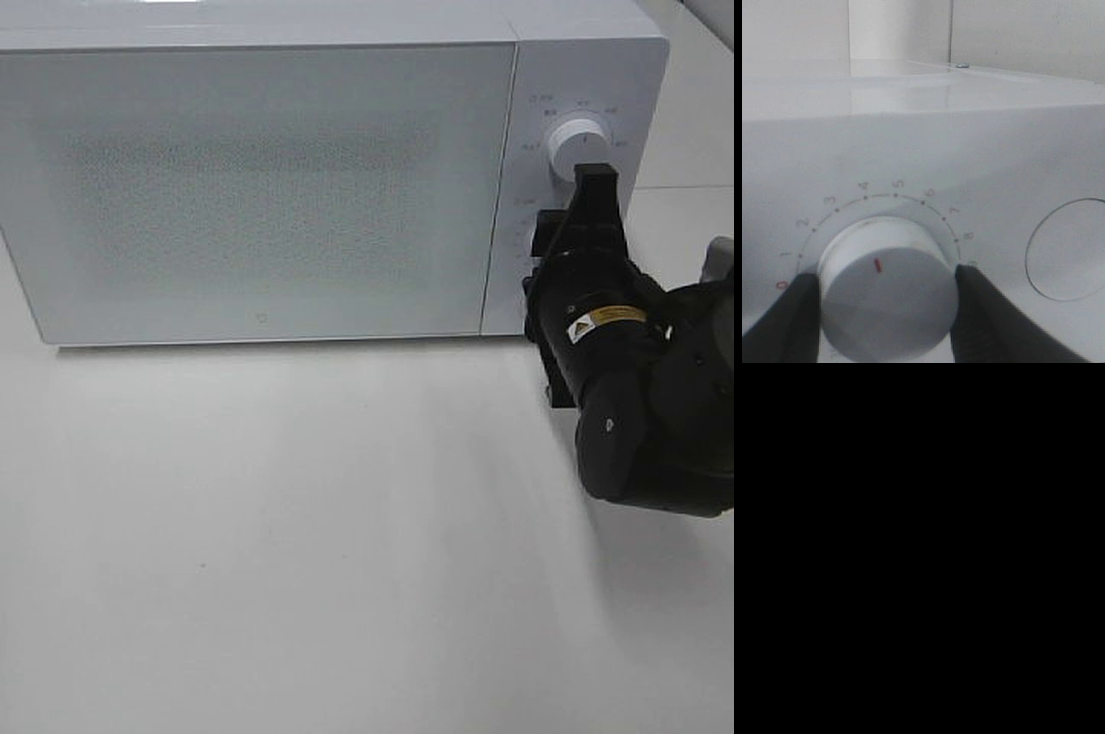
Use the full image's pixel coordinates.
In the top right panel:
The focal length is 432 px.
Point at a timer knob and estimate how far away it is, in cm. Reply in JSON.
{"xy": [886, 303], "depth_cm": 10.7}
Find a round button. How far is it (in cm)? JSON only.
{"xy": [1077, 249], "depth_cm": 13.3}
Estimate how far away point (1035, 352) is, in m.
0.079
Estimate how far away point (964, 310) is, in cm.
9.7
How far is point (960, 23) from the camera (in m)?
0.352
